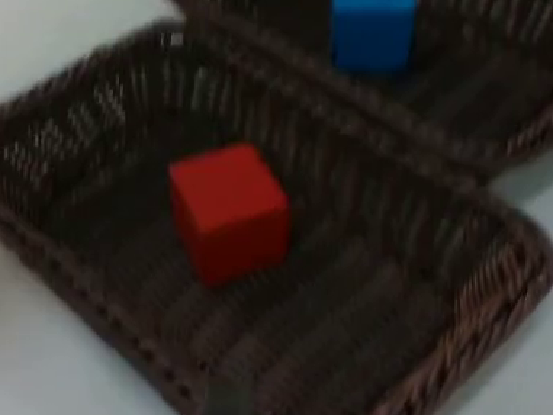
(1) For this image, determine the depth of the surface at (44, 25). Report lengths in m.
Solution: 0.648 metres
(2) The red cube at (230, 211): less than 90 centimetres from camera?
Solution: yes
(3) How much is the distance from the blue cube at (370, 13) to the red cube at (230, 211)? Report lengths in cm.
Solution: 18.4 centimetres
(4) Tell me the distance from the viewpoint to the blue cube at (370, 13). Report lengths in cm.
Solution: 55.4 centimetres
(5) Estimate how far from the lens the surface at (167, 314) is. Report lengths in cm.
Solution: 46.5 centimetres
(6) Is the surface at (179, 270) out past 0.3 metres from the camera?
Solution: yes
